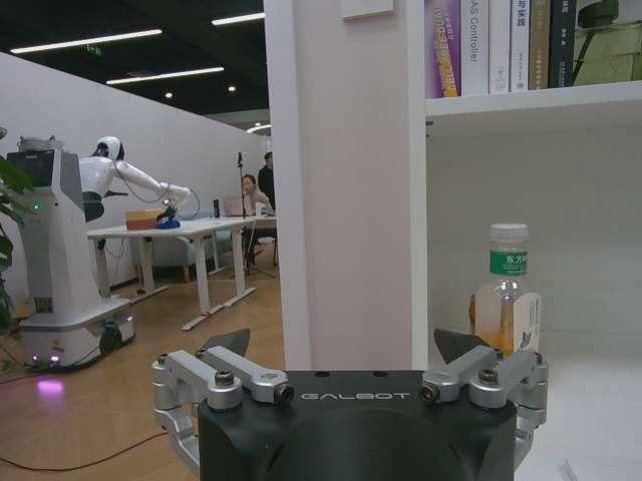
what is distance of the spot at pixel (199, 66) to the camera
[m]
6.671 meters
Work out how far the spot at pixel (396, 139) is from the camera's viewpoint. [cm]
67.2 centimeters
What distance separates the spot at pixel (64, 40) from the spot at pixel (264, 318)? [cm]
630.0 centimeters
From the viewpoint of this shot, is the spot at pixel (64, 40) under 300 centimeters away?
no
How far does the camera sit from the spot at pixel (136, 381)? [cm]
215.3 centimeters
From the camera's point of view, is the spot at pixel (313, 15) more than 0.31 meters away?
yes
